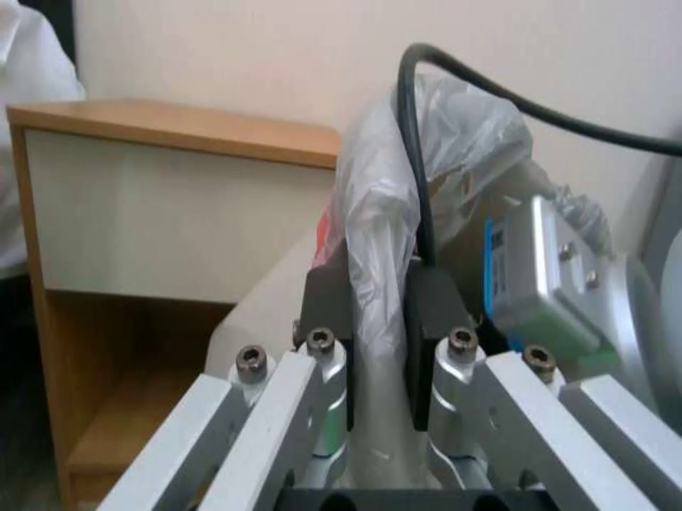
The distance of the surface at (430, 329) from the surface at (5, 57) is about 60.1cm.
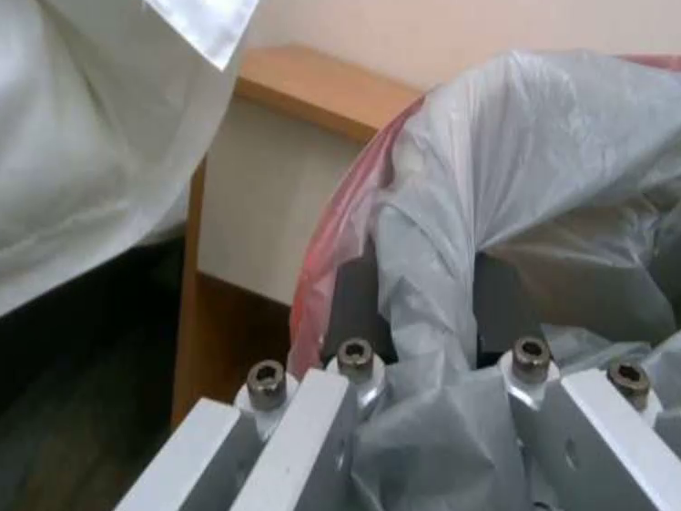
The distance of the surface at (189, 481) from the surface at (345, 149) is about 34.9cm.
